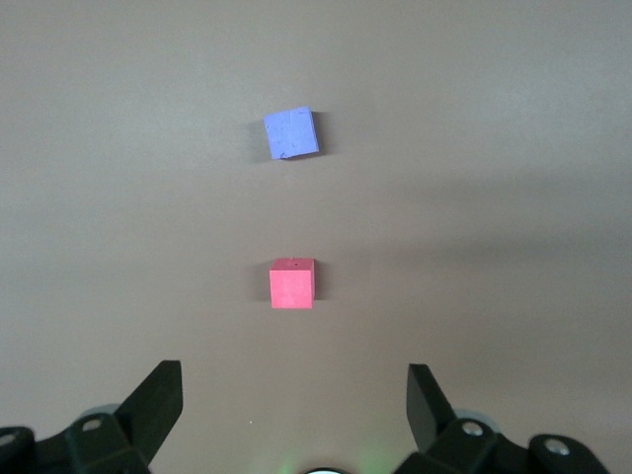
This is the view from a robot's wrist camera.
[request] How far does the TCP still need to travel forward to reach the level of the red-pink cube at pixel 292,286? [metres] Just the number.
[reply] 0.390
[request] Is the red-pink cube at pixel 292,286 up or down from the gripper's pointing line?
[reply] down
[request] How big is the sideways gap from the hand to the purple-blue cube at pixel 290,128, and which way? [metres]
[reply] 0.028 left
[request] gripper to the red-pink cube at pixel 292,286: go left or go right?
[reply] left
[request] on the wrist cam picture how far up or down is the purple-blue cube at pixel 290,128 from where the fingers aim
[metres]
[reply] 0.180 up
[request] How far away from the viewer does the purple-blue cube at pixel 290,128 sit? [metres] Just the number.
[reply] 0.505
